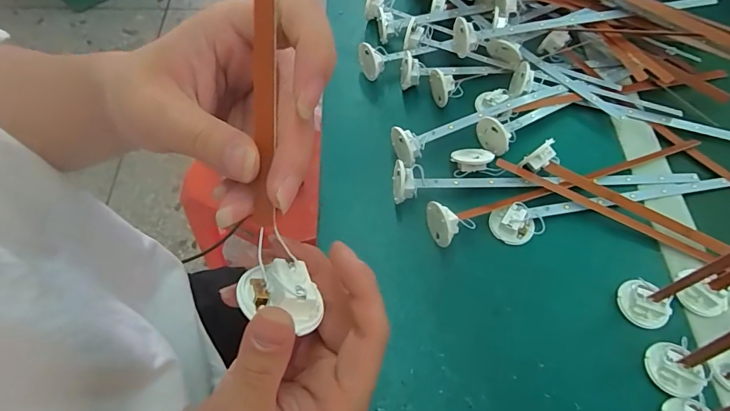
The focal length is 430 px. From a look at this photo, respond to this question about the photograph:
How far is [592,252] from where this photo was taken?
0.373 metres

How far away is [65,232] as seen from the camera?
0.964ft

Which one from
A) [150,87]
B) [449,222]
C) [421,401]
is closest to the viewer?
[150,87]

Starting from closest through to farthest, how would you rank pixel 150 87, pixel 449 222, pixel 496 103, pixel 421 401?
pixel 150 87 < pixel 421 401 < pixel 449 222 < pixel 496 103

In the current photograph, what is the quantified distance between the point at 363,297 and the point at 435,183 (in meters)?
0.221

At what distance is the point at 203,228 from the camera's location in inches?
30.95

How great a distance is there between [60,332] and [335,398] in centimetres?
16.7

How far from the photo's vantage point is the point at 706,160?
42.1 cm

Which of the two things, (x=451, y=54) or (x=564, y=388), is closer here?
(x=564, y=388)

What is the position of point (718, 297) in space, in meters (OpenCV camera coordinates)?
(0.280, 0.073, 0.336)

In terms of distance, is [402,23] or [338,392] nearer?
[338,392]

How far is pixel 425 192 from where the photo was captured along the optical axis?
387 mm

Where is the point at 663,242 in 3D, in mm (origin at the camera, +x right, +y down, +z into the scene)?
(261, 33, 372)

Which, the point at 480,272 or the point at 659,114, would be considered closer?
the point at 480,272

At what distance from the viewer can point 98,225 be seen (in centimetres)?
33.0

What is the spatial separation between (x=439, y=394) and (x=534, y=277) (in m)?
0.128

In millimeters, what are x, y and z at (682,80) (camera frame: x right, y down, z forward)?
(351, -138, 470)

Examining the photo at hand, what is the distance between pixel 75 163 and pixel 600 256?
42.8cm

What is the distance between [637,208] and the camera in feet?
1.243

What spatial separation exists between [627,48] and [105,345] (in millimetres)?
532

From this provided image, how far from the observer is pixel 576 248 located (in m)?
0.375

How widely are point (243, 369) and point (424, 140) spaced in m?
0.290

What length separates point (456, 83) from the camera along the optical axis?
436 millimetres
